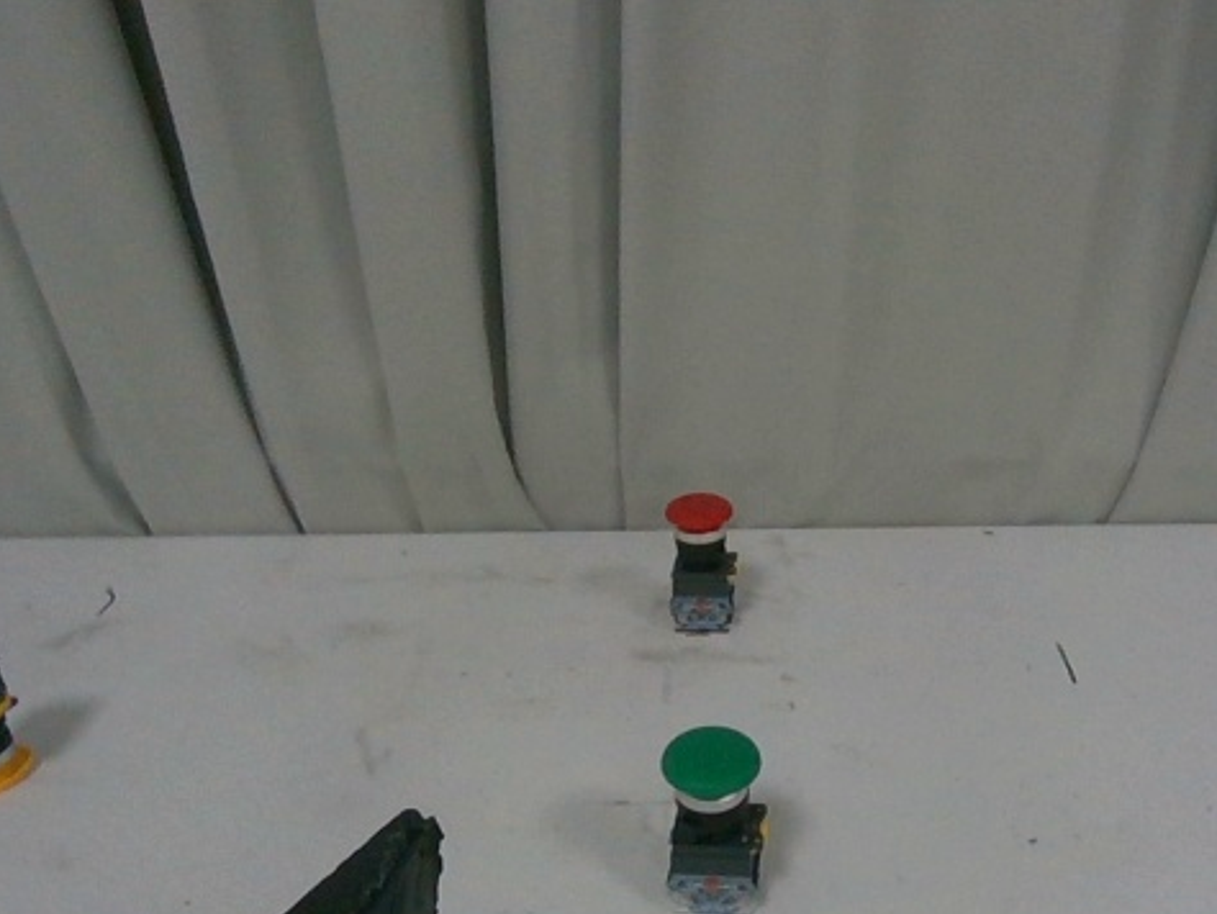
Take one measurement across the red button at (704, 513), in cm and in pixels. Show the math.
Physical size ≈ 3.7 cm
Endpoints: (666, 513), (733, 513)
Size in pixels = 733 - 666 = 67 px
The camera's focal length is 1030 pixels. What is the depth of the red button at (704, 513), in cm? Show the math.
Distance from the camera = focal length * physical size / size in pixels = 1030 * 3.7 / 67 = 56.9 cm
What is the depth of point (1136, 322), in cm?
60.8
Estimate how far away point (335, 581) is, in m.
0.657
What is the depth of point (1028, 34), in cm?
51.3
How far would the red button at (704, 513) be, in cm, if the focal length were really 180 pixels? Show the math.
Distance from the camera = focal length * physical size / size in pixels = 180 * 3.7 / 67 = 9.9 cm
